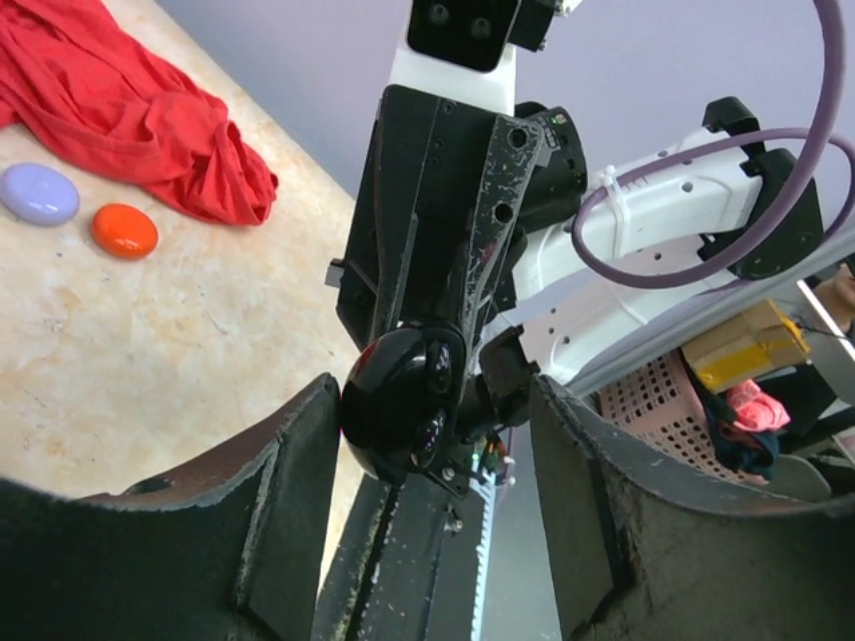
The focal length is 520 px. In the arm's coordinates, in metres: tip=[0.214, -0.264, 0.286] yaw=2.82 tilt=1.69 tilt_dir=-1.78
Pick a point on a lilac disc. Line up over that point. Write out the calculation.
Lilac disc: pixel (36, 192)
Spot straight below the gripper: (437, 388)
Offset right in the image ≈ -0.181 m
Offset up in the image ≈ 0.239 m
Image right, in the arm's axes = (cos(yaw), sin(yaw)) = (cos(2.82), sin(2.82)) = (-0.949, 0.316)
Image up, in the arm's axes = (-sin(yaw), cos(yaw)) = (-0.316, -0.949)
Move = offset right × image right + offset up × image up = -0.181 × (-0.949, 0.316) + 0.239 × (-0.316, -0.949) = (0.096, -0.284) m
Target = tip + move = (0.214, -0.264) + (0.096, -0.284) = (0.310, -0.548) m
Distance to move = √(0.096² + (-0.284)²) = 0.300 m
Lined up before the move (within 0.02 m)? 0.300 ≥ 0.02, so no
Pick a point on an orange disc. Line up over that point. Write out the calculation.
Orange disc: pixel (123, 230)
Spot straight below the gripper: (437, 388)
Offset right in the image ≈ -0.124 m
Offset up in the image ≈ 0.256 m
Image right, in the arm's axes = (cos(yaw), sin(yaw)) = (cos(2.82), sin(2.82)) = (-0.949, 0.316)
Image up, in the arm's axes = (-sin(yaw), cos(yaw)) = (-0.316, -0.949)
Move = offset right × image right + offset up × image up = -0.124 × (-0.949, 0.316) + 0.256 × (-0.316, -0.949) = (0.037, -0.282) m
Target = tip + move = (0.214, -0.264) + (0.037, -0.282) = (0.251, -0.546) m
Distance to move = √(0.037² + (-0.282)²) = 0.284 m
Lined up before the move (within 0.02 m)? 0.284 ≥ 0.02, so no
